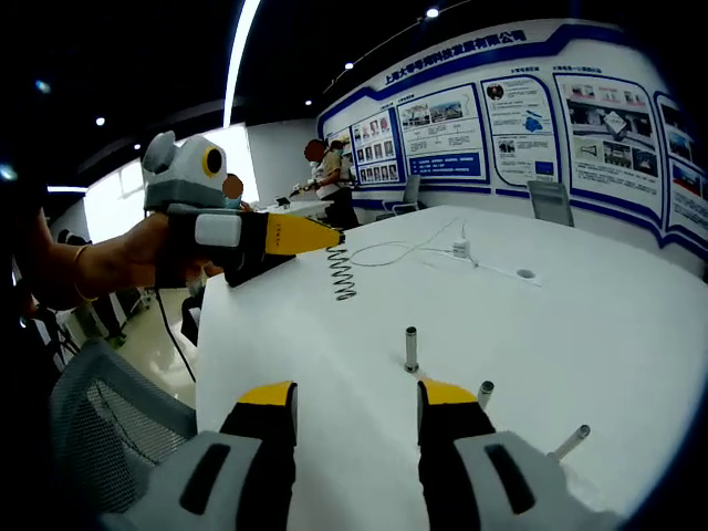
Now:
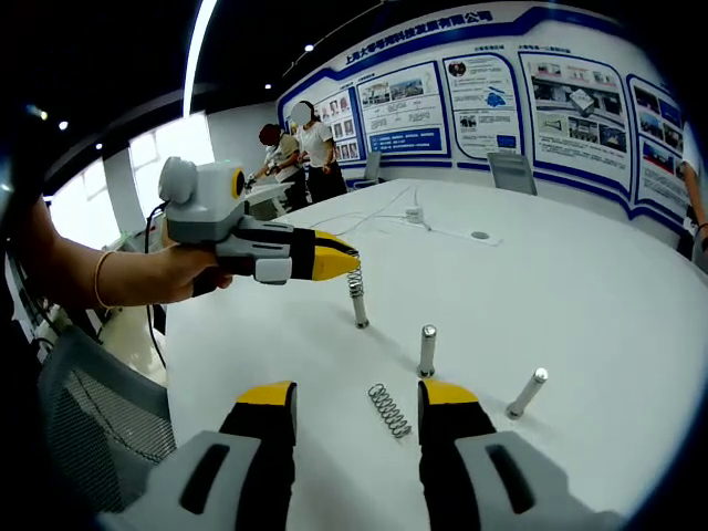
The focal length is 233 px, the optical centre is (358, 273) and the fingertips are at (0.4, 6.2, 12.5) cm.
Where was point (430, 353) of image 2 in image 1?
[485, 404]
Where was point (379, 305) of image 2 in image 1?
[429, 346]
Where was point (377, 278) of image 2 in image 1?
[427, 316]
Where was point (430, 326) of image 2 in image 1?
[488, 383]
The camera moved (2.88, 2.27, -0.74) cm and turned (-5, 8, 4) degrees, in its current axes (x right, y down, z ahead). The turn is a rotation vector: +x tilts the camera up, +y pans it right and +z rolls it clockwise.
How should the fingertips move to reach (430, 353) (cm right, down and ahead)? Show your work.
Match in image 1: (485, 404)
Lens distortion: too large to triangulate
Depth by eye ≈ 18.1 cm
Right of the camera ≈ 6.1 cm
Down from the camera ≈ 6.7 cm
Offset = (right, down, depth) - fingertips = (6.1, 6.7, 18.1) - (0.4, 6.2, 12.5) = (5.7, 0.5, 5.6) cm
Between the fingers? no
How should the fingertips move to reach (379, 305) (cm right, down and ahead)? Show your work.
Match in image 1: (429, 346)
Lens distortion: too large to triangulate
Depth by eye ≈ 30.3 cm
Right of the camera ≈ 2.8 cm
Down from the camera ≈ 4.3 cm
Offset = (right, down, depth) - fingertips = (2.8, 4.3, 30.3) - (0.4, 6.2, 12.5) = (2.4, -1.9, 17.8) cm
Between the fingers? no
